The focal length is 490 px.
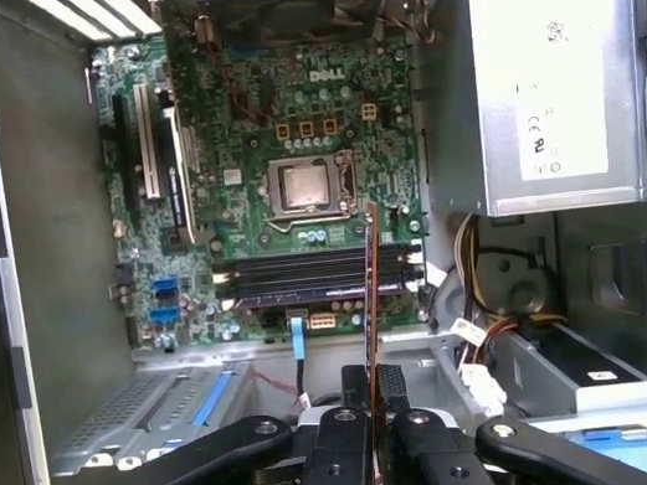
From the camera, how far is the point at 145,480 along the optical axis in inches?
3.45

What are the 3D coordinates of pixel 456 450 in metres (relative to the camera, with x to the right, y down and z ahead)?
(0.027, 0.043, 0.101)

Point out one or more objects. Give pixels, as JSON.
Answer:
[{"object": "loose cables", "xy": [479, 340]}]

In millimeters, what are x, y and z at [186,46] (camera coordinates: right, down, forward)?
(-96, -139, 344)

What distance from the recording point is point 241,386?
0.37 meters

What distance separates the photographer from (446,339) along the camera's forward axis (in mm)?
398

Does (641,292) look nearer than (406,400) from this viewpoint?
No

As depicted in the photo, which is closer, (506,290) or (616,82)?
(616,82)

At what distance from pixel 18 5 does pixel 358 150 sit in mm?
239

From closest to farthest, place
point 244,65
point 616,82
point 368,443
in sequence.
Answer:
point 368,443 < point 616,82 < point 244,65

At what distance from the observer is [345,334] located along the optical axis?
407mm

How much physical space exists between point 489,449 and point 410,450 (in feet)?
0.06

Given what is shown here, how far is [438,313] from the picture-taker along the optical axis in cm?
40.1

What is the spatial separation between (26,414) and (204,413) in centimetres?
10.2

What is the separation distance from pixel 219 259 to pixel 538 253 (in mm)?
256

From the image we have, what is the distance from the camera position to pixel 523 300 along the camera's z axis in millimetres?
399

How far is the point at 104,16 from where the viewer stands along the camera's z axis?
331 mm

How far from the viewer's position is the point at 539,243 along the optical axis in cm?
39.2
